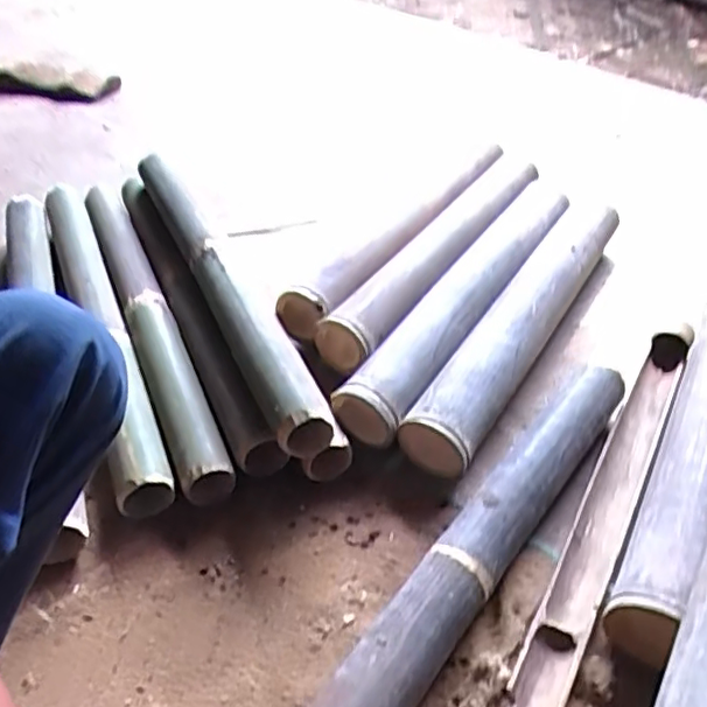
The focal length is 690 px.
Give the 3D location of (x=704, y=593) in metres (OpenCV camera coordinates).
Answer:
(0.244, 0.167, 0.478)

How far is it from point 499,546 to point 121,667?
0.340 m

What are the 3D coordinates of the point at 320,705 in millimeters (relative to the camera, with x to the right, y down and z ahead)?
(-25, 261, 511)

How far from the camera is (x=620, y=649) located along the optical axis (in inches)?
22.42

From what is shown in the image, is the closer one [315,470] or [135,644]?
[135,644]

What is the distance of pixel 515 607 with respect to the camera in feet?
1.989

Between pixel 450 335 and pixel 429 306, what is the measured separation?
45 mm

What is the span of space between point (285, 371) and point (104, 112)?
0.995 meters

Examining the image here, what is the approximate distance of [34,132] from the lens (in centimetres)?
139.5

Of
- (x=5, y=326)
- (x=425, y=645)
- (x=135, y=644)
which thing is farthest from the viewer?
(x=135, y=644)

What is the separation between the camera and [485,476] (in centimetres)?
68.6

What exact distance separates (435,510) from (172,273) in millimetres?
466

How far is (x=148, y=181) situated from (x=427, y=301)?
48.5cm

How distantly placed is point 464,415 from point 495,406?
64 mm

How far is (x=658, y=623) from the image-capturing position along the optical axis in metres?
0.541

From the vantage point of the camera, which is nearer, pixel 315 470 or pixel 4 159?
pixel 315 470

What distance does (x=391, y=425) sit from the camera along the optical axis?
71.8 cm

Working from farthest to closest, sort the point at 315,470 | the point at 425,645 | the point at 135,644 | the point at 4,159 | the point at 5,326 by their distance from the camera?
the point at 4,159 > the point at 315,470 > the point at 135,644 > the point at 425,645 > the point at 5,326

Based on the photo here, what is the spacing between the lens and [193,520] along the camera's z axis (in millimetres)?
684

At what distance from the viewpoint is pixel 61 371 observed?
380mm

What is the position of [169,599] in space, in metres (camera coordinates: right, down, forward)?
(-0.167, 0.223, 0.626)

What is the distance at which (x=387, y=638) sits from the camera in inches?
21.03

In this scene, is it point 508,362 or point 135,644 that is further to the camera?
point 508,362
